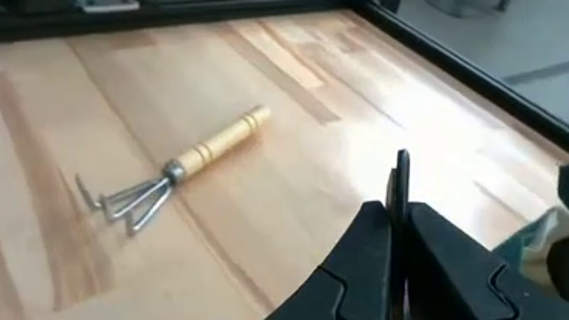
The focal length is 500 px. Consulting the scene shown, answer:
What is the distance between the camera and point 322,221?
0.340 metres

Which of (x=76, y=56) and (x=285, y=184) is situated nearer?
(x=285, y=184)

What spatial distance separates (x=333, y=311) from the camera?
6.3 centimetres

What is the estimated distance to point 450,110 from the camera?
48.8cm

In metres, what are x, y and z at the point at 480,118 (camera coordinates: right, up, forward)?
(0.197, 0.042, 0.486)

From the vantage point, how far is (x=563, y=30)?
3.298 m

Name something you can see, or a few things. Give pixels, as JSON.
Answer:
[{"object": "thin dark strap", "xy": [399, 175]}]

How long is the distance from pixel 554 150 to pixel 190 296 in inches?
14.47

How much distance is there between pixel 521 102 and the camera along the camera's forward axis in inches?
19.53

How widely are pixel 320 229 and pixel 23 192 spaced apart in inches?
7.06

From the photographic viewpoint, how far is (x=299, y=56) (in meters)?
0.526

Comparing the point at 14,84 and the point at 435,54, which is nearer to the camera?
the point at 14,84

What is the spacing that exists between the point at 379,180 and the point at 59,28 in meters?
0.312

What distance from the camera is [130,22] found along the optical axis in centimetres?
50.6

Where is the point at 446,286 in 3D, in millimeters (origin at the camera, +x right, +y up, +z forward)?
(23, -18, 70)

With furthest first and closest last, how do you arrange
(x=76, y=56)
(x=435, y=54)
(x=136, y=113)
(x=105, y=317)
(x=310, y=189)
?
(x=435, y=54), (x=76, y=56), (x=136, y=113), (x=310, y=189), (x=105, y=317)

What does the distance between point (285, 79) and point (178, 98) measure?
0.105 metres

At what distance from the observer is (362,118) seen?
1.481 ft
